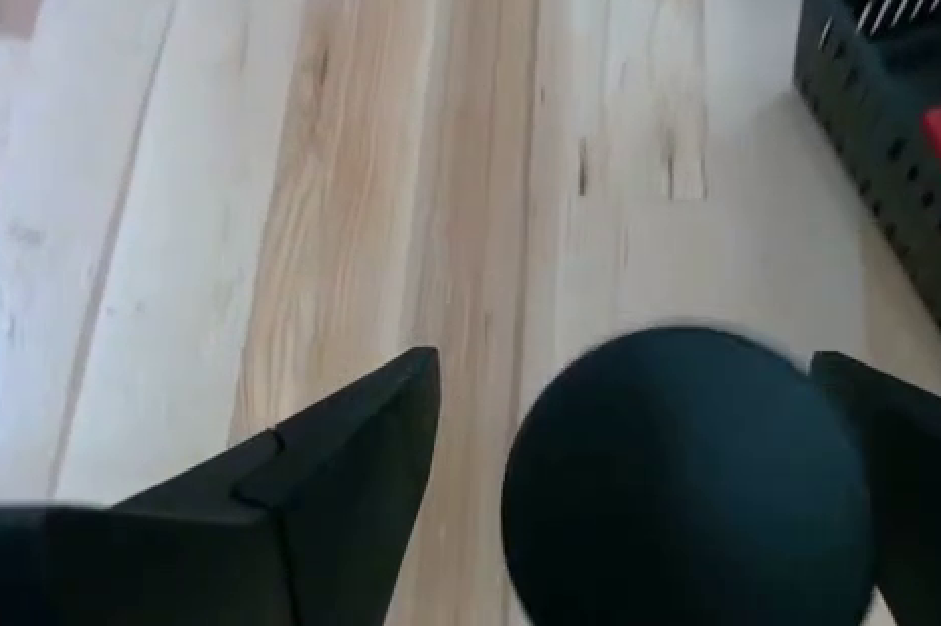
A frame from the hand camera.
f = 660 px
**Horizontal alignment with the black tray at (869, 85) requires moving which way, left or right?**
Right

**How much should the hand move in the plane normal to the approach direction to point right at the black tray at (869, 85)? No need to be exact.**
6 cm to the right and 4 cm up

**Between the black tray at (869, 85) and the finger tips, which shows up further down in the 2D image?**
The finger tips

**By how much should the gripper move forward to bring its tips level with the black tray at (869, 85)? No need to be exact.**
Around 6 cm

